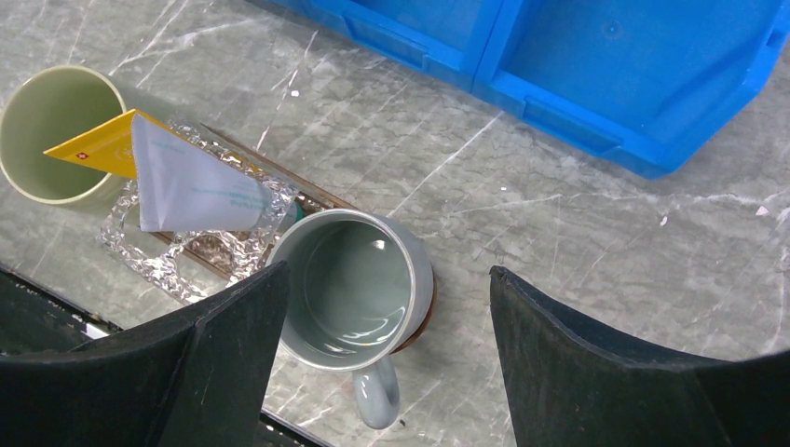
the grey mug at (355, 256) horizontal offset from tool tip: Left 3.0 cm
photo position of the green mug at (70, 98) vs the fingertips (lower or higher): Higher
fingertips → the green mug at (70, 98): 27.8 cm
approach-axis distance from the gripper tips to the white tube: 5.0 cm
